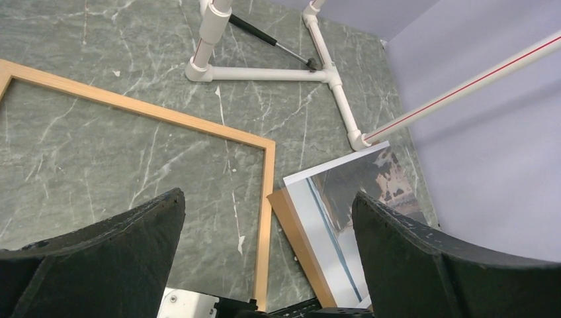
| camera depth of the spot at (508, 116) (inches) | 27.6 |
| the spot at (61, 226) camera depth (inches) | 14.9 |
| measured depth of the spot at (28, 87) (inches) | 16.1 |
| the spot at (28, 87) / the spot at (302, 269) distance (inches) | 20.8 |
| the spot at (302, 269) distance to camera (inches) | 21.4 |
| greater camera distance (the spot at (352, 142), the spot at (227, 217)) | spot at (352, 142) |
| lens-to-spot at (272, 170) distance (inches) | 21.8 |
